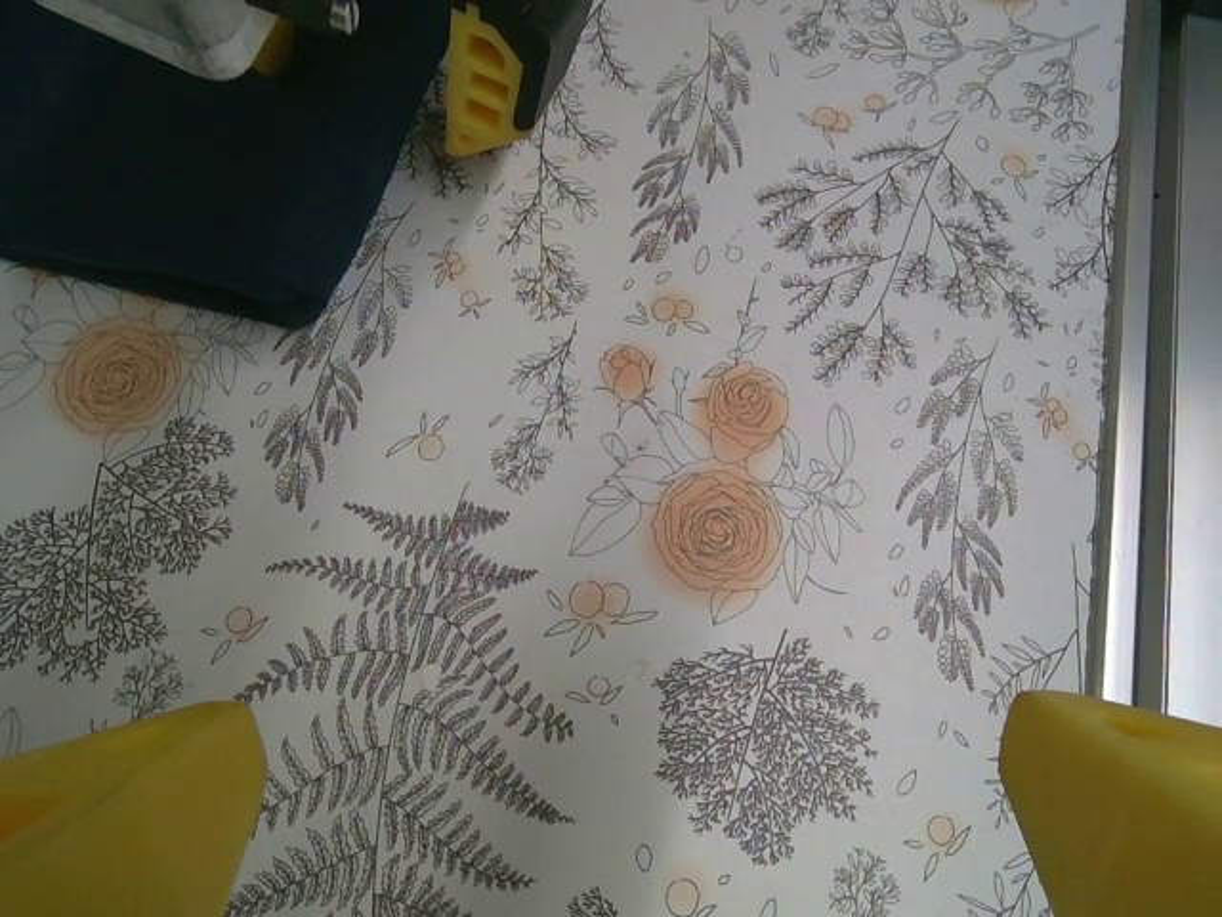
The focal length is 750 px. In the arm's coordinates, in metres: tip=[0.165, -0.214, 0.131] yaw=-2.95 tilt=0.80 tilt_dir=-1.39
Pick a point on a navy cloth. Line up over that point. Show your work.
Navy cloth: pixel (155, 180)
Where the gripper would land: (627, 731)
Offset right in the picture ≈ -0.157 m
Offset up in the picture ≈ 0.174 m
Picture right, in the arm's axes = (cos(yaw), sin(yaw)) = (cos(-2.95), sin(-2.95)) = (-0.982, -0.190)
Picture up, in the arm's axes = (-sin(yaw), cos(yaw)) = (0.190, -0.982)
Move = offset right × picture right + offset up × picture up = -0.157 × (-0.982, -0.190) + 0.174 × (0.190, -0.982) = (0.187, -0.141) m
New position = tip + move = (0.165, -0.214) + (0.187, -0.141) = (0.352, -0.355) m
Distance to move = √(0.187² + (-0.141)²) = 0.234 m
Lined up before moving (within 0.02 m)? 0.234 ≥ 0.02, so no
